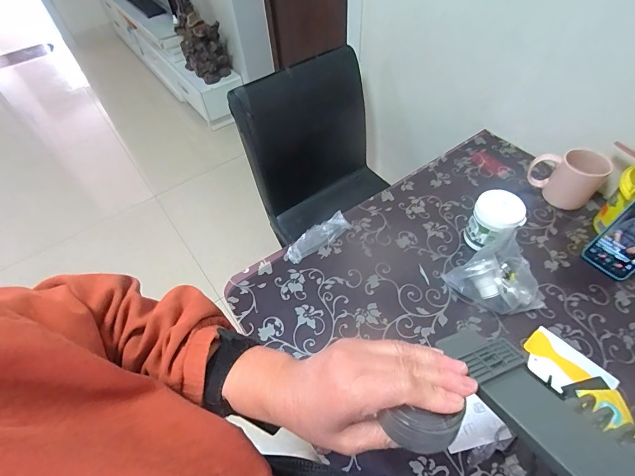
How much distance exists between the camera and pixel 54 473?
15.6 cm

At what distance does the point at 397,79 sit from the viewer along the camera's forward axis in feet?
3.933

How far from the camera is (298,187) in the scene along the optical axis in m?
1.240

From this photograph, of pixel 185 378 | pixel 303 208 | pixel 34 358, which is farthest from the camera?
pixel 303 208

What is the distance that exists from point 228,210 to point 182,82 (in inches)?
39.70

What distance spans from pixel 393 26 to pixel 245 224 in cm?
115.6

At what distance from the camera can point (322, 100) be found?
1078 mm

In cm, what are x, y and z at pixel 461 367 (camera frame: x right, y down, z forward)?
(10.1, 9.1, 24.1)

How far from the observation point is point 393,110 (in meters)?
1.255

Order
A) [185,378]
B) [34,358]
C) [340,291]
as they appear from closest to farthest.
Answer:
1. [34,358]
2. [185,378]
3. [340,291]

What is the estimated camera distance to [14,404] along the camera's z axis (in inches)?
6.98

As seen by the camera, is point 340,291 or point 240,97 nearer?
point 340,291

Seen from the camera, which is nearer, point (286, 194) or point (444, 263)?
point (444, 263)

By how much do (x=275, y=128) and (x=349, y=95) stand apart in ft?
0.954

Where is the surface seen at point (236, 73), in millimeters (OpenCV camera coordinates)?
(-491, -990, 2063)

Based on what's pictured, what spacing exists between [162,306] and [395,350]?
7.99 inches

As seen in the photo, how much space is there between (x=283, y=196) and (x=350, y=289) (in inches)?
25.17

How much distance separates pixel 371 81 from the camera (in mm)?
1258

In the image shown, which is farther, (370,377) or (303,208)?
(303,208)

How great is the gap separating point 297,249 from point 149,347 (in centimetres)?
44.2

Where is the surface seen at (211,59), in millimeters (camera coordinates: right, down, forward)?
(-600, -1013, 1941)

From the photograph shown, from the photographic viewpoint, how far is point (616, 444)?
209 mm

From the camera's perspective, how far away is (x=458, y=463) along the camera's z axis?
480 mm
